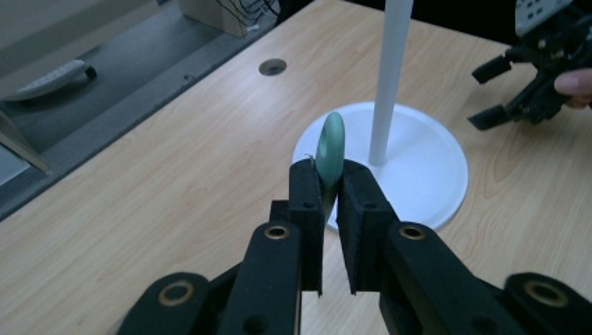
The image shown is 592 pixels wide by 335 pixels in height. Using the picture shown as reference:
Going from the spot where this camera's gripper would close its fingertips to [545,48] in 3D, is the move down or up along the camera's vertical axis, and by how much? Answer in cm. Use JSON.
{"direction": "up", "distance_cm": 12.3}

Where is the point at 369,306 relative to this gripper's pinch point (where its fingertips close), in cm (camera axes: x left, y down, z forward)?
(-5.8, 12.2, 16.5)

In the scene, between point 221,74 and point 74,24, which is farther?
point 74,24

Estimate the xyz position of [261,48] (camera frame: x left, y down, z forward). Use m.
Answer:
(0.062, -0.224, 0.569)

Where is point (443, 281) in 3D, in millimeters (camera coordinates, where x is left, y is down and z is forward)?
(-27, 21, 54)

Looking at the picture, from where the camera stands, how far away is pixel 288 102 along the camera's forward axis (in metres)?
0.467

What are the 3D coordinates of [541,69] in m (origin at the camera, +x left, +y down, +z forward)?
(-0.263, -0.104, 0.320)

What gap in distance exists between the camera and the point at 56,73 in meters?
1.502

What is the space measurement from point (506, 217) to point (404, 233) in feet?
1.035

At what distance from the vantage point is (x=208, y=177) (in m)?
0.392

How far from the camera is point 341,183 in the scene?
10.1 cm

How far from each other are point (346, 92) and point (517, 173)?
9.67 inches

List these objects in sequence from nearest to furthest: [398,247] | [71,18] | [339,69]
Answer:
[398,247], [339,69], [71,18]

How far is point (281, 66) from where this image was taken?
1.730ft

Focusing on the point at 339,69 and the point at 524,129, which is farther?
the point at 339,69

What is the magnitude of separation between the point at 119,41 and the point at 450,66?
2.022 metres

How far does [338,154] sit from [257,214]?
26.8 cm

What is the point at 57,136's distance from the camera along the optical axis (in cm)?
139.8

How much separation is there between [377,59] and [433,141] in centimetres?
19.9

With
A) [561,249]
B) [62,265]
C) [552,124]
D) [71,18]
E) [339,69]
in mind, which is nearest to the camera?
[561,249]

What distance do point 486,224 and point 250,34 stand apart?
1686mm

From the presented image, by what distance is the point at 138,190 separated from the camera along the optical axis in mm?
393

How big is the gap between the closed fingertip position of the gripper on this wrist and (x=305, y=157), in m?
0.270

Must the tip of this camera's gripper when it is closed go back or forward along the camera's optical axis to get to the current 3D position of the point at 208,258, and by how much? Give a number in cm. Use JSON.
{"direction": "forward", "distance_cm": 21.2}

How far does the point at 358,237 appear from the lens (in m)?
0.079

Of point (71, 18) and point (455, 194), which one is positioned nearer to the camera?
point (455, 194)

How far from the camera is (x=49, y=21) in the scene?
106.7cm
